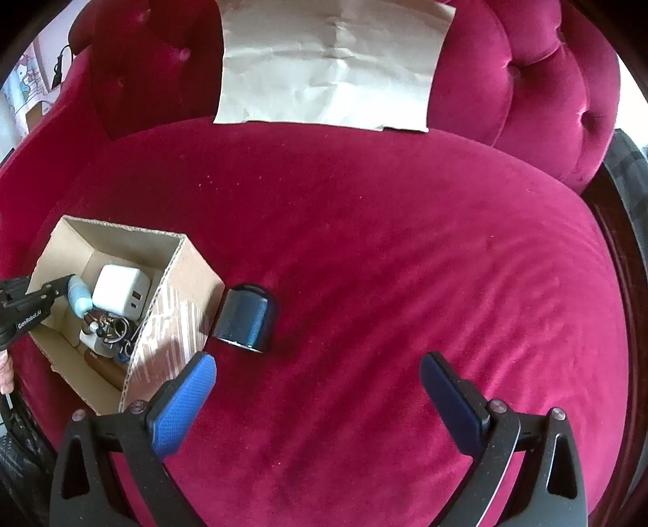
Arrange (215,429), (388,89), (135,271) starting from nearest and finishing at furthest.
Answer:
(215,429) → (135,271) → (388,89)

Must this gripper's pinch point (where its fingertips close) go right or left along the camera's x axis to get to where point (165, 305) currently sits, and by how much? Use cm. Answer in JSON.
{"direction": "left", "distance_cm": 8.2}

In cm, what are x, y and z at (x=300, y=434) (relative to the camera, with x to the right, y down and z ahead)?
(-1.2, 9.8, 13.9)

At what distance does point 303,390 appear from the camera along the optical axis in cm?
15.1

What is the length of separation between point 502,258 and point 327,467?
223 mm

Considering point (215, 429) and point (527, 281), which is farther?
point (527, 281)

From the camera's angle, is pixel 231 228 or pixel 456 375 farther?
pixel 231 228

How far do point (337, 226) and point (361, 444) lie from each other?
0.542 ft

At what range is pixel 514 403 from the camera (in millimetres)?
135

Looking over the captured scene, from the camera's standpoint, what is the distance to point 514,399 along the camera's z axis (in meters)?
0.137

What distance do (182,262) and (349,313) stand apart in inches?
4.45

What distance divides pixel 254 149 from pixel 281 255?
15.2 centimetres

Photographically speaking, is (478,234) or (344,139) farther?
(344,139)

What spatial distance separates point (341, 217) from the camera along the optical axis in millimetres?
205

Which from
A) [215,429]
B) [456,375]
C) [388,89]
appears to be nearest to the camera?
[456,375]

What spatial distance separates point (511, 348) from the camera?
0.502 feet

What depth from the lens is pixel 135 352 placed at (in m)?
0.092

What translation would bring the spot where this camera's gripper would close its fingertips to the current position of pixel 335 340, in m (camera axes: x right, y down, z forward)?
(0.010, 0.003, 0.035)

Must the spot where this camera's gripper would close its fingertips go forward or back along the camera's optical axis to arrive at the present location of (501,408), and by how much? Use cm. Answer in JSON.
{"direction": "back", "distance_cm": 6.8}

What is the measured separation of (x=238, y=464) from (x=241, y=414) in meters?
0.038

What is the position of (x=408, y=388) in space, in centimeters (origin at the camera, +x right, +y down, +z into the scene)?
(6.0, 7.1, 14.9)

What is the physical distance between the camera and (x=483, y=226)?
199 mm

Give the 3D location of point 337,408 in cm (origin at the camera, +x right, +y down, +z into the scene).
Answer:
(1.2, 8.2, 14.6)

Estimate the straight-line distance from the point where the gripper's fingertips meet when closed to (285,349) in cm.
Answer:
4.3

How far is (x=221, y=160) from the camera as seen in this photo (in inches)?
9.73

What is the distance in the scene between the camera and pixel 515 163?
0.827 ft

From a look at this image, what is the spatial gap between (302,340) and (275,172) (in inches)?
6.56
